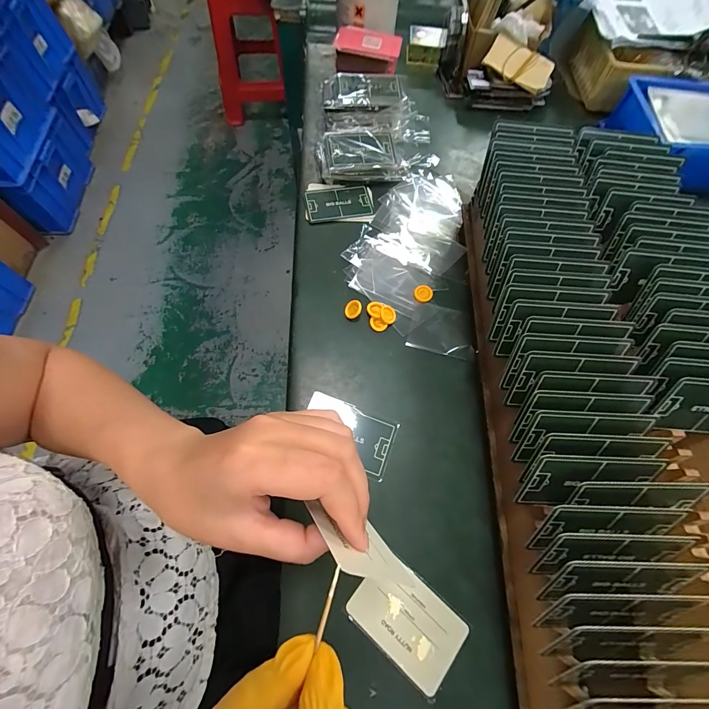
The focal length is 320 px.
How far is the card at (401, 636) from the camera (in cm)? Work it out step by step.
Edge pixels: (362, 580), (449, 668)
True span ≈ 9.7 cm
Span in the image = √((449 − 362)² + (668 − 580)²) = 124 px
Depth = focal length × true span ÷ span in the image = 320 × 9.7 ÷ 124 = 25.0 cm
